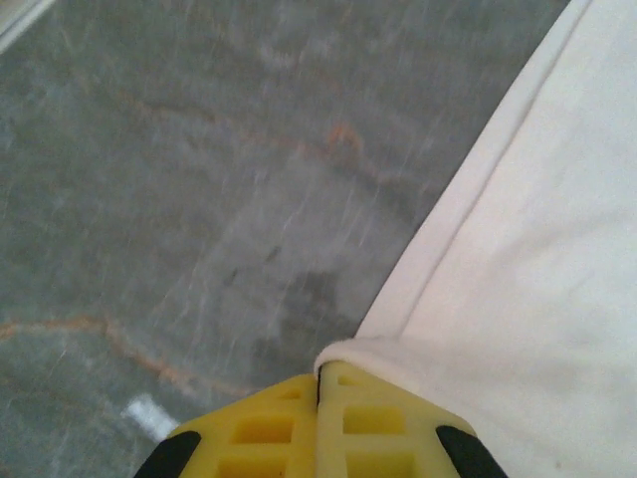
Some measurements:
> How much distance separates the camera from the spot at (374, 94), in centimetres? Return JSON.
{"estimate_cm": 21.0}
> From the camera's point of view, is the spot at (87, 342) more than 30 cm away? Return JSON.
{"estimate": false}
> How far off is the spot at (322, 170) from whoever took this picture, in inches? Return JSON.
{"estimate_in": 8.0}
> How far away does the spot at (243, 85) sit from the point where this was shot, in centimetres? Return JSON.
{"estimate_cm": 21.0}
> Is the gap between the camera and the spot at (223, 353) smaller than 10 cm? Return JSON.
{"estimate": false}
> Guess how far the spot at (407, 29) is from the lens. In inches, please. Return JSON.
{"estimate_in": 8.5}
